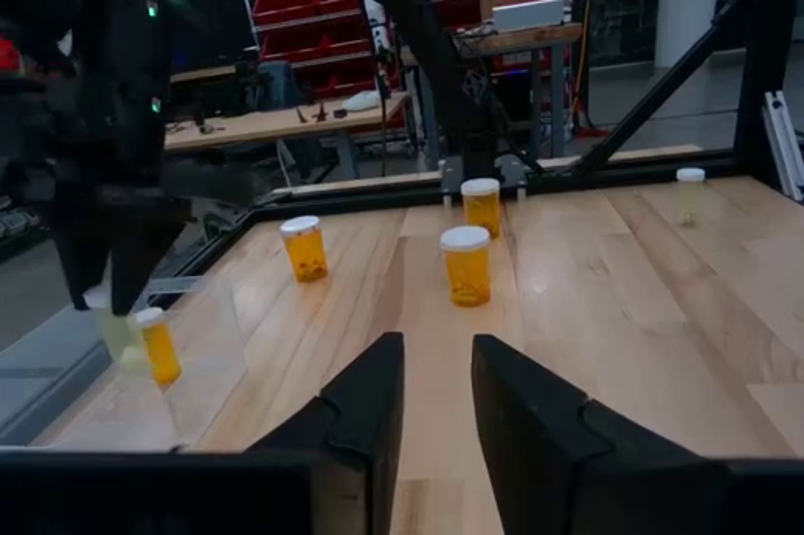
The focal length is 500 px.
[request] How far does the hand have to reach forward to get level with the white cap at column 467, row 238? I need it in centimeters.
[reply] 34.8 centimeters.
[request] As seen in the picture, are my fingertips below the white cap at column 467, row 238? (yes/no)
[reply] Yes.
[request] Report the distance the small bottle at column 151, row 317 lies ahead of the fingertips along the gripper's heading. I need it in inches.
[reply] 10.7 inches.
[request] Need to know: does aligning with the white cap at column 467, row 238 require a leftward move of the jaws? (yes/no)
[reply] No.
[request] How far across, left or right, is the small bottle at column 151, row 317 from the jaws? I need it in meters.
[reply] Left by 0.213 meters.
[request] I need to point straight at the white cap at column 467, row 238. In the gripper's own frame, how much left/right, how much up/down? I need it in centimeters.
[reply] Right by 5.0 centimeters and down by 7.0 centimeters.
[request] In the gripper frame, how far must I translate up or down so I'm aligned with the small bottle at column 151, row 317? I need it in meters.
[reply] Down by 0.114 meters.
